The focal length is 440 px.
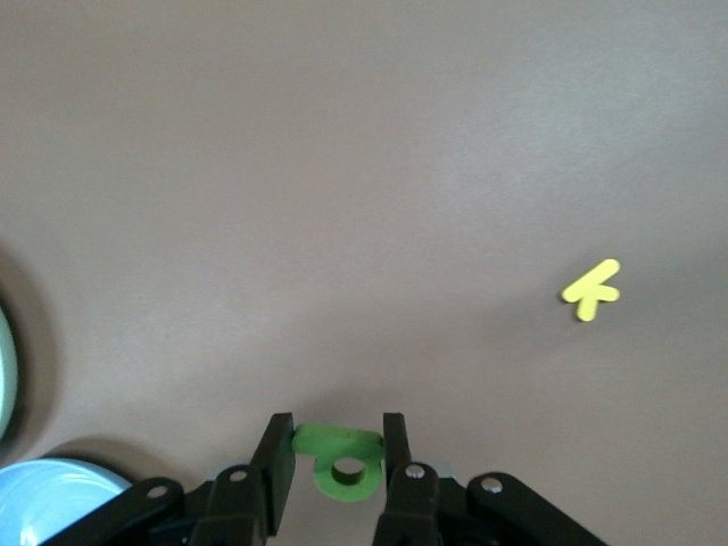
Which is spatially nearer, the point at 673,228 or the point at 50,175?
the point at 673,228

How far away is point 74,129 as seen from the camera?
12.17 inches

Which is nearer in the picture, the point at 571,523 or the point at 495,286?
the point at 571,523

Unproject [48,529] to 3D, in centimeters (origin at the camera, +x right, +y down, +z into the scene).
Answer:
(-23.8, 19.1, 32.8)

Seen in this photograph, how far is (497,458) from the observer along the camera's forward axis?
268mm

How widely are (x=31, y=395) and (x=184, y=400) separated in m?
0.130

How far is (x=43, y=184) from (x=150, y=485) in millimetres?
301

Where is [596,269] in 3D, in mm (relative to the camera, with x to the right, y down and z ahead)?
(128, -3, 243)

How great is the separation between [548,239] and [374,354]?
12.5cm

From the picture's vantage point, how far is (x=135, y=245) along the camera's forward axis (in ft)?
1.003

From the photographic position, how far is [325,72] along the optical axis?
0.272 meters

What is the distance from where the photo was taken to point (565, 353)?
256 mm

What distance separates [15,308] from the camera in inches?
12.95

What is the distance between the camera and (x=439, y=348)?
0.886 ft

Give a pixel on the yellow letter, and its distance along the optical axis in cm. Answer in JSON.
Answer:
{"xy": [592, 291], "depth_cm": 24.4}

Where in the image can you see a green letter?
(347, 464)

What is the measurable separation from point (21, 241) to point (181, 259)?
5.26 inches

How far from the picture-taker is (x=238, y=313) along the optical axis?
29.4 centimetres

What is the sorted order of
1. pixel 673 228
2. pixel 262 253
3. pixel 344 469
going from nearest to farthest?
pixel 344 469
pixel 673 228
pixel 262 253
